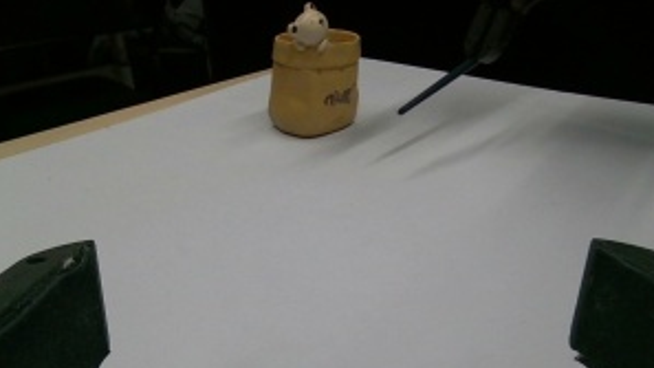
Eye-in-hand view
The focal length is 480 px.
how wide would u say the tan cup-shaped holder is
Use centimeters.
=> 8 cm
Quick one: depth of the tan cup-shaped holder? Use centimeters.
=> 40 cm
